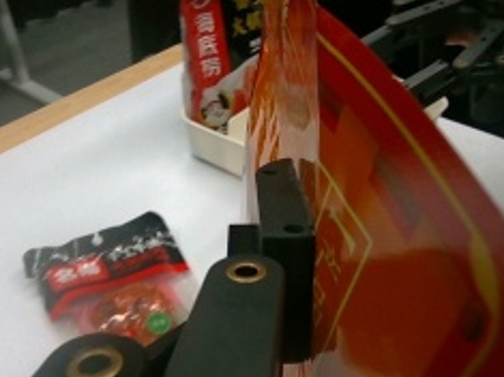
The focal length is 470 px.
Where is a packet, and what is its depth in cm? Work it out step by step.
Location: (116, 281)
Edges: (46, 310), (187, 265)
Span in the image = √((187 - 46)² + (310 - 265)²) = 148 px
Real span ≈ 11.0 cm
Depth = focal length × real span / span in the image = 470 × 11.0 / 148 = 34.9 cm
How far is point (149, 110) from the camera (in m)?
0.568
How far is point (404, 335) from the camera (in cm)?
6.3
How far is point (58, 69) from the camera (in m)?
1.934
